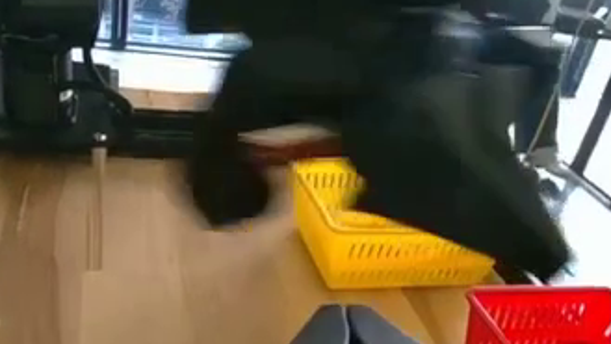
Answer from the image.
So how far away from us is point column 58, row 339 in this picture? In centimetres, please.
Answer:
33.0
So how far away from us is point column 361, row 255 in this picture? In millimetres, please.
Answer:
407
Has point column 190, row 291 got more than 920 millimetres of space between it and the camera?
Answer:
no
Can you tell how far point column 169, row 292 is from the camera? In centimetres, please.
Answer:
38.7
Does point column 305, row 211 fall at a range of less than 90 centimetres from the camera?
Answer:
yes
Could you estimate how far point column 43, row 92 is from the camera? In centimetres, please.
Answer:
50.5
